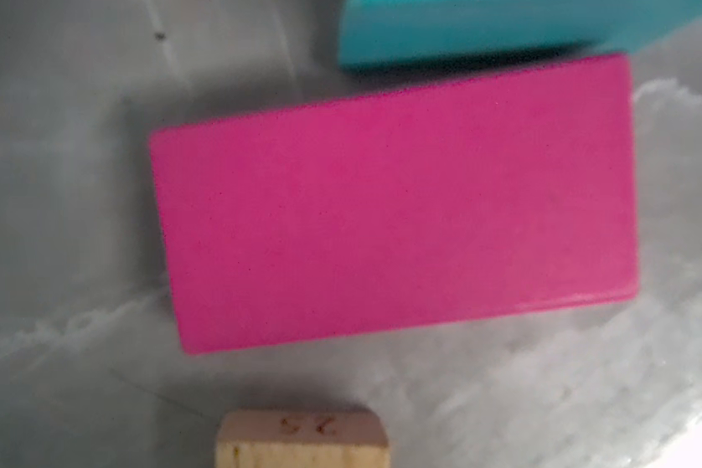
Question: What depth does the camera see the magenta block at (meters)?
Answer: 0.072

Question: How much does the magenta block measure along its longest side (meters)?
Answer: 0.060

